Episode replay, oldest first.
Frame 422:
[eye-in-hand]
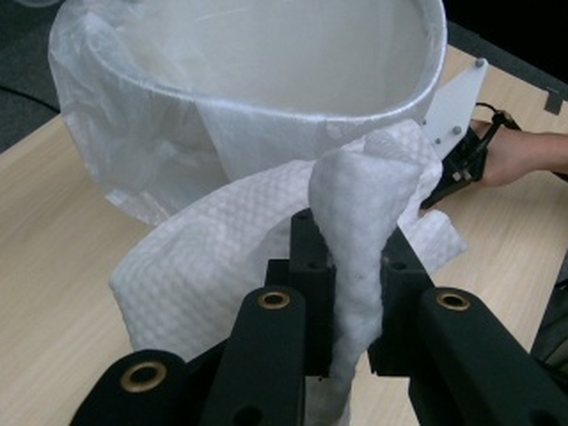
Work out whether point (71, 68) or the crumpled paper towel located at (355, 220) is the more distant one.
The farther one is point (71, 68).
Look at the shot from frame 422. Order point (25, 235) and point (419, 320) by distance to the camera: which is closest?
Point (419, 320) is nearer the lens.
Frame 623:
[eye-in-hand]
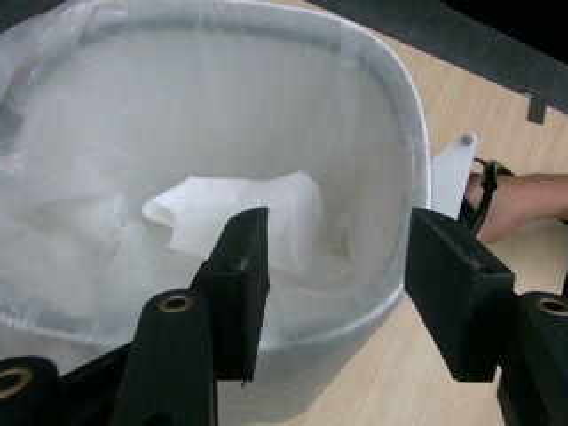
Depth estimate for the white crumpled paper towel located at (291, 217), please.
Close to 26.7 centimetres.
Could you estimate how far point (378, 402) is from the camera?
34.9 centimetres.
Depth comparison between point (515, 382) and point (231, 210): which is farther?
I think point (231, 210).
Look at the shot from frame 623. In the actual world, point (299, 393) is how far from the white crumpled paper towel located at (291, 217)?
About 12.4 centimetres.
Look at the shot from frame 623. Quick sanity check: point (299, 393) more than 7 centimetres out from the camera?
Yes.
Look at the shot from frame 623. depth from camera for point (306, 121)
Close to 25.7 centimetres.
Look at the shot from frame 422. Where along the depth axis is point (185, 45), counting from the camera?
I'd say 31.0 centimetres.
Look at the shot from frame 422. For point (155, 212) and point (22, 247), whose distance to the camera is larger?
The farther one is point (22, 247).
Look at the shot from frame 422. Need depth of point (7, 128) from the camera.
Roughly 131.9 centimetres.
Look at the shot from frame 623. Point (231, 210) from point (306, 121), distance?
Roughly 7.9 centimetres in a straight line.
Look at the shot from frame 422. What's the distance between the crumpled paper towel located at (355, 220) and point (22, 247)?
I get 43.7 centimetres.
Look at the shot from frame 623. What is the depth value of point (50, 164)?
The camera is 19.6 centimetres from point (50, 164).
